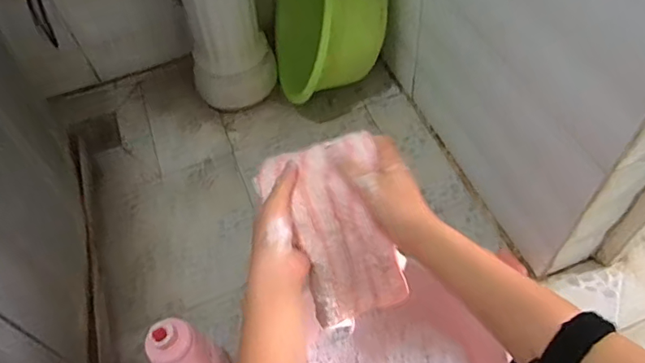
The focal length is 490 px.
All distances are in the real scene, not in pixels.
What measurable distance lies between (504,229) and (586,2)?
46.8cm

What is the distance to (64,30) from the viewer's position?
1.073 metres

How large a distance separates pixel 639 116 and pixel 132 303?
0.787m

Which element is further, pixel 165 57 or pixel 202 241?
pixel 165 57

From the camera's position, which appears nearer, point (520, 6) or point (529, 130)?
point (520, 6)

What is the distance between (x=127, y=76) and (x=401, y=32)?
2.186 ft

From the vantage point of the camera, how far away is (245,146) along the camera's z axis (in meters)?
1.052

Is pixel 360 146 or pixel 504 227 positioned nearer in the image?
pixel 360 146

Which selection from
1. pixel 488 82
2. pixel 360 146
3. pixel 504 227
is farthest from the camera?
pixel 504 227

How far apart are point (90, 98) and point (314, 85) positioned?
0.561 meters

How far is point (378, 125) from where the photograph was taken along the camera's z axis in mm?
1061

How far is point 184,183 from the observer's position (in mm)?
1014

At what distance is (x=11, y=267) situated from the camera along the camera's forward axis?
0.571 meters

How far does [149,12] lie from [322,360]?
34.47 inches

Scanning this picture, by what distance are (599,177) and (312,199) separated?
36.5 centimetres

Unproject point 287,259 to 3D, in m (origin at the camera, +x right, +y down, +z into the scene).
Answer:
(-0.031, 0.070, 0.446)

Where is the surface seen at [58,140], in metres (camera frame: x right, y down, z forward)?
(-0.471, -0.073, 0.884)

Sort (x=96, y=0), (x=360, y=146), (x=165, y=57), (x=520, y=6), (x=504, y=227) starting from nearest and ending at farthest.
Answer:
1. (x=360, y=146)
2. (x=520, y=6)
3. (x=504, y=227)
4. (x=96, y=0)
5. (x=165, y=57)

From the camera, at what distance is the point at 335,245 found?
50.9 cm

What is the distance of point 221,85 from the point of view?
1.046 meters

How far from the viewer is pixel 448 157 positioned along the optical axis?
992mm

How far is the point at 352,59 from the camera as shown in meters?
0.941

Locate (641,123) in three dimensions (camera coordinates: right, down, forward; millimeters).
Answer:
(322, -59, 500)
